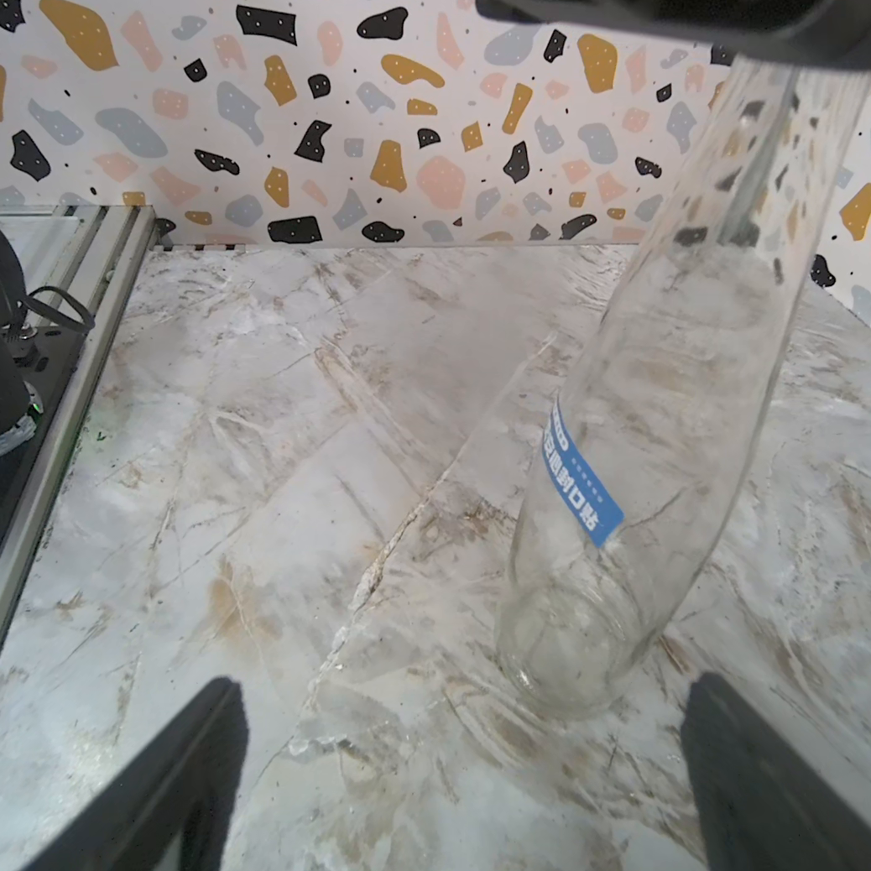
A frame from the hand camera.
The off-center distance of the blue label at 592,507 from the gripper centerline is 41 mm right.
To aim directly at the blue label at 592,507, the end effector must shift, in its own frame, down.
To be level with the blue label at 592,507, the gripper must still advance 91 mm.
